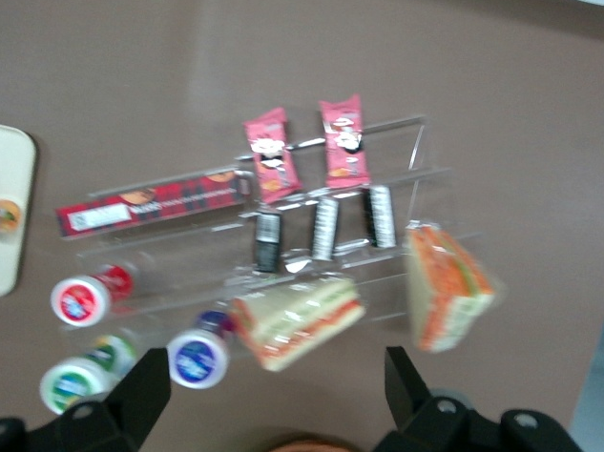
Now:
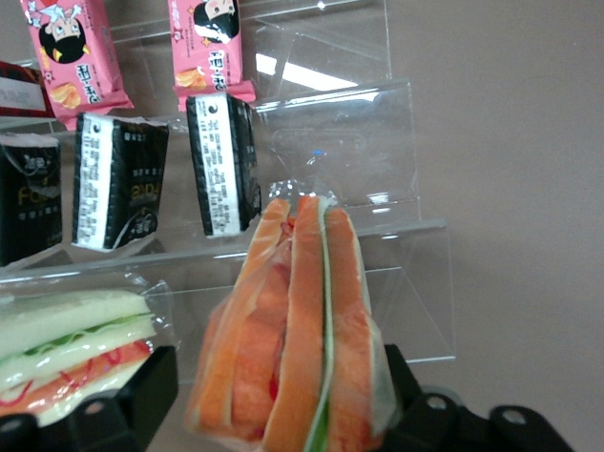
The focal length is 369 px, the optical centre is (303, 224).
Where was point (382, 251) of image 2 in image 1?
hidden
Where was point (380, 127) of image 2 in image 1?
[428, 186]
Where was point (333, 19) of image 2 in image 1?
[396, 131]
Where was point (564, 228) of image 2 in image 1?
[536, 234]
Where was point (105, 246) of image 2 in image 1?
[330, 258]
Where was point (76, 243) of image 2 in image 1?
[313, 257]
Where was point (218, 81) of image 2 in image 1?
[353, 172]
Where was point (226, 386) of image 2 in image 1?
[438, 284]
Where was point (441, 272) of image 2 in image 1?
hidden
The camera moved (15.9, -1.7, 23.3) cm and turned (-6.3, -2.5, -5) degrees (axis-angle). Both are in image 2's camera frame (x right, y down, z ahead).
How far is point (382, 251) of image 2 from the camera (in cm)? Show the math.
Same point in image 1: hidden, so can't triangulate
Estimated depth: about 33.8 cm
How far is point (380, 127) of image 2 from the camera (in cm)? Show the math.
Same point in image 1: (428, 186)
Lens distortion: small
Corrected for the turn = (428, 186) rotated by (6.3, 2.5, 5) degrees = (453, 156)
Parallax in x = 453 - 380 = 73 px
Pixels from centre = 453 - 303 = 150 px
Depth = (focal length * move right - pixels from centre * move ahead) / parallax = (369 * 15.9 - 150 * 23.3) / 73 = (5867.1 - 3495) / 73 = 2372.1 / 73 = 32.5 cm
